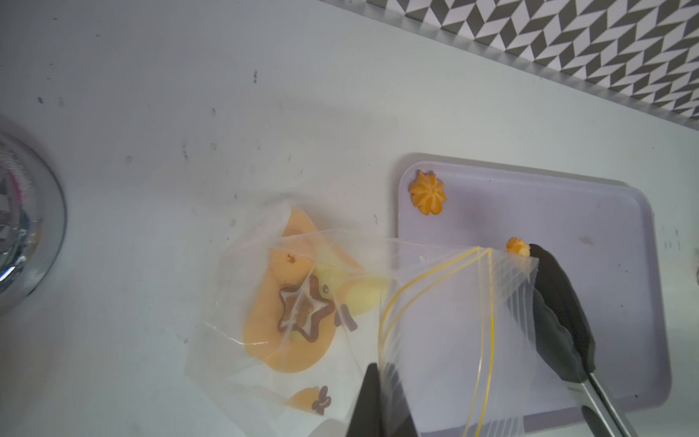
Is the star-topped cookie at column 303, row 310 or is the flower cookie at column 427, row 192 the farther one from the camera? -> flower cookie
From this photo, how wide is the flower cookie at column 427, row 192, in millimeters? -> 42
